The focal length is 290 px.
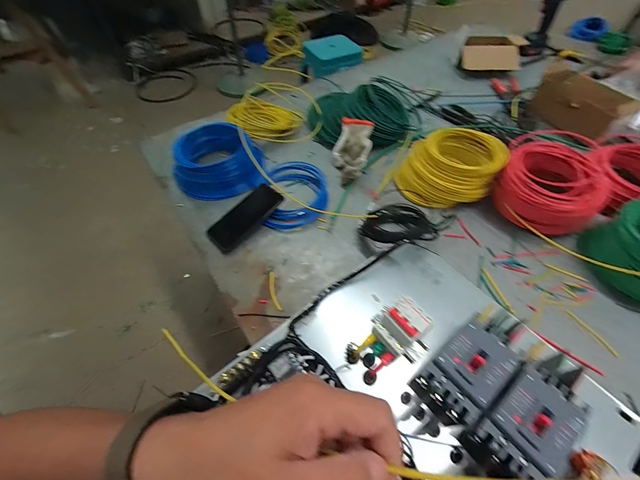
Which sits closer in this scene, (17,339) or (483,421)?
(483,421)

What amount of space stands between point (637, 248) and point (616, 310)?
0.11 meters

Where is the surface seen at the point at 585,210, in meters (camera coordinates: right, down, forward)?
(0.502, -0.055, 0.549)

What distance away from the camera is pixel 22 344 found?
40.13 inches

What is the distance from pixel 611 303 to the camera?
1.670ft

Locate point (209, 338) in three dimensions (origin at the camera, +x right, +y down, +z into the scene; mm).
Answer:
(-426, 378, 1105)

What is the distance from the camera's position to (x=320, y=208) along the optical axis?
627 mm

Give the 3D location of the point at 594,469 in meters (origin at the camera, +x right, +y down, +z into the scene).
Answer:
(0.322, 0.270, 0.341)

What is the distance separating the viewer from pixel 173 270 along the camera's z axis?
115.7cm

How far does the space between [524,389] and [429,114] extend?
28.87 inches

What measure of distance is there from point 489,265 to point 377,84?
0.55 meters

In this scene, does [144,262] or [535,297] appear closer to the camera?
[535,297]

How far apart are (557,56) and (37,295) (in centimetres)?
198.3

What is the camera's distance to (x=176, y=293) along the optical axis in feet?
3.96

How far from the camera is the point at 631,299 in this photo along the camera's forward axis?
51.0 centimetres

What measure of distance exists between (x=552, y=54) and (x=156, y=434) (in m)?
1.51

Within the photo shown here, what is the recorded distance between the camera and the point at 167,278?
1164 millimetres

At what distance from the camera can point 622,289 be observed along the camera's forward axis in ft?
1.69

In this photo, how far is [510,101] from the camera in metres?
0.86

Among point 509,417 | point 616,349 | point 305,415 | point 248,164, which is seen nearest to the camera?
point 305,415

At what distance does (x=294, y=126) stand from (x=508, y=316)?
667 mm

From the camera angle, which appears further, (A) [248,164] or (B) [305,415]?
(A) [248,164]

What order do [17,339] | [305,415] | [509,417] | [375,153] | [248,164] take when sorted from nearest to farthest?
[305,415]
[509,417]
[248,164]
[375,153]
[17,339]
